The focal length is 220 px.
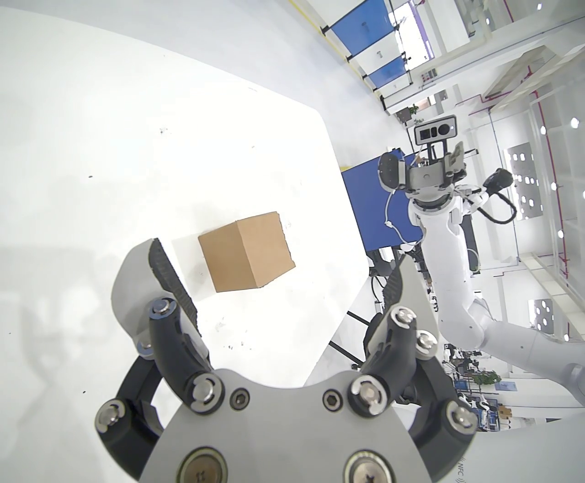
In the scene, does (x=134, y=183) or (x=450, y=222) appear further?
(x=450, y=222)

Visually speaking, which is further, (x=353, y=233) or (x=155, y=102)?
(x=353, y=233)

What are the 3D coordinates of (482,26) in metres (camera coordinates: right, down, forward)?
(4.089, -4.576, 3.864)

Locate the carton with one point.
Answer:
(247, 257)

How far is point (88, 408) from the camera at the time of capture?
17.1 centimetres

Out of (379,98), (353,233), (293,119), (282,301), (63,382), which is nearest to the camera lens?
(63,382)

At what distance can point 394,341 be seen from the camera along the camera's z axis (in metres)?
0.076

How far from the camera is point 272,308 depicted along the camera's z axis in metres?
0.376

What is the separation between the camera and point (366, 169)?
1.521 m

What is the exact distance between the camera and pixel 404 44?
13.830 feet

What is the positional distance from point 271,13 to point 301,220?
325.7 cm

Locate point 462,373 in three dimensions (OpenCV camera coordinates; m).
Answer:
(5.085, 3.599, 5.910)

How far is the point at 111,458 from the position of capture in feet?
0.562

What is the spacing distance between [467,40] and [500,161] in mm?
2728

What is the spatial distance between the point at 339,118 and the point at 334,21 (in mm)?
1804

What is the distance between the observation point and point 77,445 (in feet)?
0.513

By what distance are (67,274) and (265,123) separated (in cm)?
43.5

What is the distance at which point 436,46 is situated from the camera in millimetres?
4381
